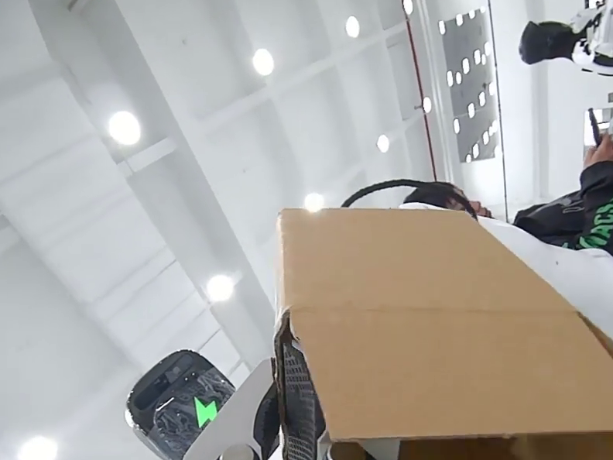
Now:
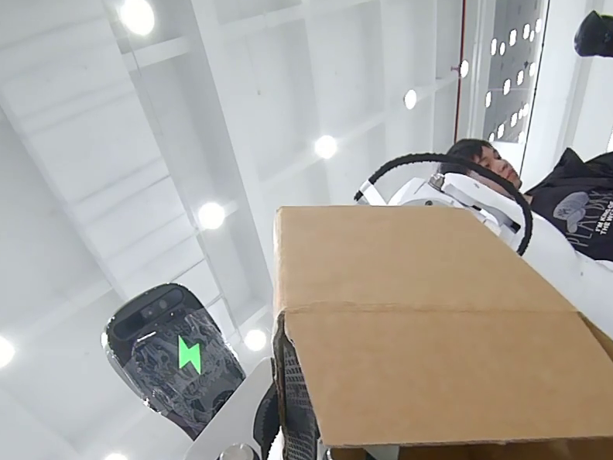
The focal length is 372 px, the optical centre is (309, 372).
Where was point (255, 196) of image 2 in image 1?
[256, 262]
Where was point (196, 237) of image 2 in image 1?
[210, 310]
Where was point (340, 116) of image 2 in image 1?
[322, 173]
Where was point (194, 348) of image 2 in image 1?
[210, 405]
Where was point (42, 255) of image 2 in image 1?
[71, 354]
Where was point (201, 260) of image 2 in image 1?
[218, 330]
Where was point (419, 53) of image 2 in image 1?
[381, 102]
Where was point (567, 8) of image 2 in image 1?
[510, 25]
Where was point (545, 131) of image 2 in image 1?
[518, 141]
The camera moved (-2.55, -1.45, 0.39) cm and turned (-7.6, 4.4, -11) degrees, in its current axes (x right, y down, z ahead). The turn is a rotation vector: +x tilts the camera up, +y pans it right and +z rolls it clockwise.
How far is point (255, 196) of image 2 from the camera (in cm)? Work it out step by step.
In image 1: (256, 262)
Lens distortion: small
Without the rotation = (256, 262) rotated by (7.6, -4.4, 11) degrees = (252, 193)
Parallax in x = 252 - 255 = -3 px, too small to triangulate
Estimated depth ≈ 372.1 cm
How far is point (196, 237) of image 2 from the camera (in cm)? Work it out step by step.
In image 1: (210, 310)
Lens distortion: small
Without the rotation = (210, 310) rotated by (7.6, -4.4, 11) degrees = (194, 234)
Parallax in y = 234 - 237 = -3 px, too small to triangulate
Estimated depth ≈ 340.7 cm
